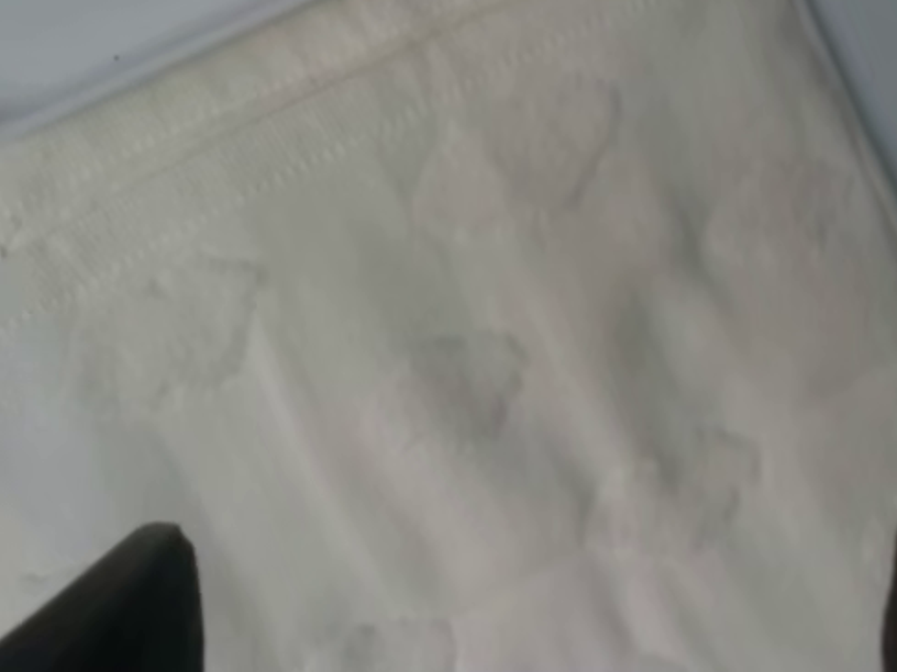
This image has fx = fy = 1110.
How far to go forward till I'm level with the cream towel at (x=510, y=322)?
11.8 centimetres ahead.

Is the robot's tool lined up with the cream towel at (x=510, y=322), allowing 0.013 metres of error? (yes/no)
No

